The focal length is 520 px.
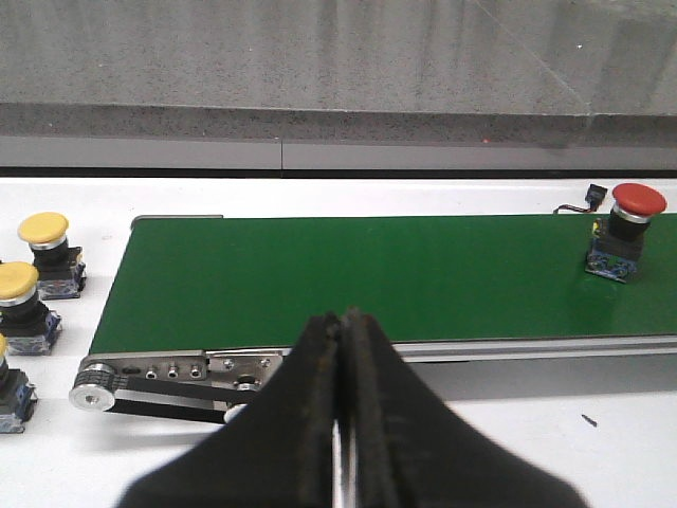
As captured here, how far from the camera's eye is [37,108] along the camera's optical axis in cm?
56.7

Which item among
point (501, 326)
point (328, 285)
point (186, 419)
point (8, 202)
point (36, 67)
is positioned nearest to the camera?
point (186, 419)

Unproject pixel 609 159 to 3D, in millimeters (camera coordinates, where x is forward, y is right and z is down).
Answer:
(684, 354, -93)

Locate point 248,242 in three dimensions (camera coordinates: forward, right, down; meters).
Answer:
(0.444, -0.078, 0.011)

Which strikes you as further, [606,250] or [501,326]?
[606,250]

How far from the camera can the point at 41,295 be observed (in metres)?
0.465

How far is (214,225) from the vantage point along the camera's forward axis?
1.503ft

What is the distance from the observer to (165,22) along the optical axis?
0.795 meters

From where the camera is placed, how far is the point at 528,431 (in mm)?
395

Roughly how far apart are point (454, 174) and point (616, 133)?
20.0 centimetres

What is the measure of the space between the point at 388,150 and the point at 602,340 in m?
0.345

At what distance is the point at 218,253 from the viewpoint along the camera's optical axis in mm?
431

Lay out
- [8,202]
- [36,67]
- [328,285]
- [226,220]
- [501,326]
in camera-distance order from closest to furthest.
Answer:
[501,326]
[328,285]
[226,220]
[8,202]
[36,67]

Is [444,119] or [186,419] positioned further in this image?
[444,119]

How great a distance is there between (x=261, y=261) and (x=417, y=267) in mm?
129

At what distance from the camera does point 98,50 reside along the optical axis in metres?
0.689

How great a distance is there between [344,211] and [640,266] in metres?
0.302

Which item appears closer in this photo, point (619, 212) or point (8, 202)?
point (619, 212)

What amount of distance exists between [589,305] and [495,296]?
7.2 cm

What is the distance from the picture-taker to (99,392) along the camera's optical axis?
1.069 feet

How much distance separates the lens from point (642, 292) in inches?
16.49

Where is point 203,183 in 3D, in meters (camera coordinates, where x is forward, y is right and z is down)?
(0.633, -0.166, -0.057)

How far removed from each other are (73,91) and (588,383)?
0.599 metres
